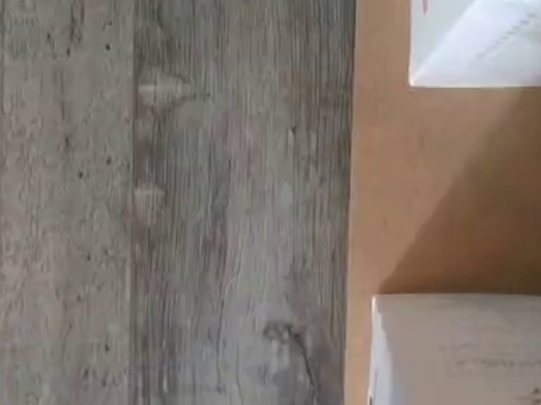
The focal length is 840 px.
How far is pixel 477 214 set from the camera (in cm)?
28.8

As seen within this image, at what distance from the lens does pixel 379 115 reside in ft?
0.957

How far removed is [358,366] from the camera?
0.962 ft

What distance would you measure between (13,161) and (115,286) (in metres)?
0.069

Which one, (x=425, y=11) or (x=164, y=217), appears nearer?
(x=425, y=11)

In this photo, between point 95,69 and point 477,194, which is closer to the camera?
point 477,194

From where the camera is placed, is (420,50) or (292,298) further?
(292,298)

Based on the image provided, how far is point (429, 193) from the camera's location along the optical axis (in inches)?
11.40

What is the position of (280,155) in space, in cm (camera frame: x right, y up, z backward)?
(0.4, 2.0, -36.5)

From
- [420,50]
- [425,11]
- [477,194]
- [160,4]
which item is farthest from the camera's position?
[160,4]

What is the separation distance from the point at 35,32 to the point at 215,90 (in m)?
0.080

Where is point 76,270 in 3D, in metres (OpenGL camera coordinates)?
(-0.082, -0.029, -0.369)

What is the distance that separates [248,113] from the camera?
14.36 inches

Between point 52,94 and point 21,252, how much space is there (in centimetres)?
6.8

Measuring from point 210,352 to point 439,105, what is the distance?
5.98 inches

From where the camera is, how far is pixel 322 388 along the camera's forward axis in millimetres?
367

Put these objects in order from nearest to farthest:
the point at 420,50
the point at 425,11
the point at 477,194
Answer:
the point at 425,11 < the point at 420,50 < the point at 477,194

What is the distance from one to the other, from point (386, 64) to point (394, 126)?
22 millimetres

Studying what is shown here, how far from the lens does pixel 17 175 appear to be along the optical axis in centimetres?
36.9

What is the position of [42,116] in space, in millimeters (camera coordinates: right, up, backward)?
(-97, 37, -368)

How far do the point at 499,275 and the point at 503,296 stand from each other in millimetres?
11

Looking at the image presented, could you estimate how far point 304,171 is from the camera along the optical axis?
36.4 centimetres

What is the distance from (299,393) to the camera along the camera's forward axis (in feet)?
1.204
